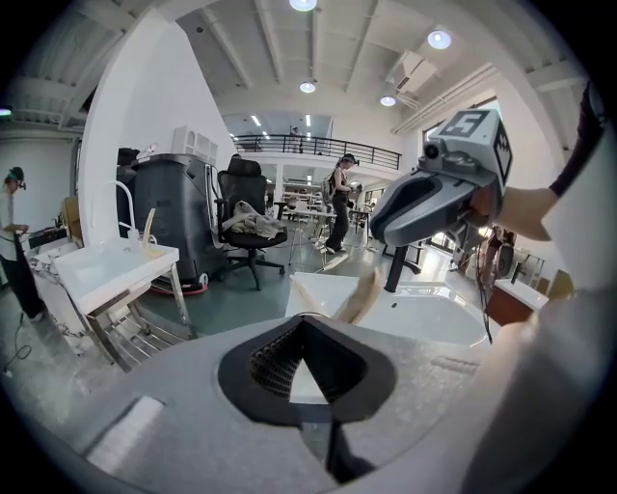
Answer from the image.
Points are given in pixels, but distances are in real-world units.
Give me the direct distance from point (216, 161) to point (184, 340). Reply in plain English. The Euclidean distance from point (216, 161) to point (184, 340) measures 3.24 meters.
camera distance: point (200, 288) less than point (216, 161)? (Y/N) Y
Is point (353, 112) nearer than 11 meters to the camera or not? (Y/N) Y
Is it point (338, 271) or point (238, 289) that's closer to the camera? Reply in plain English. Between point (338, 271) and point (238, 289), the one that comes first in depth is point (238, 289).
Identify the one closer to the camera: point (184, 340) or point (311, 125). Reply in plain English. When point (184, 340) and point (311, 125) are compared by distance to the camera, the closer is point (184, 340).
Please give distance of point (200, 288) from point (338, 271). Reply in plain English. The real-world distance between point (200, 288) and point (338, 271) is approximately 1.45 meters.
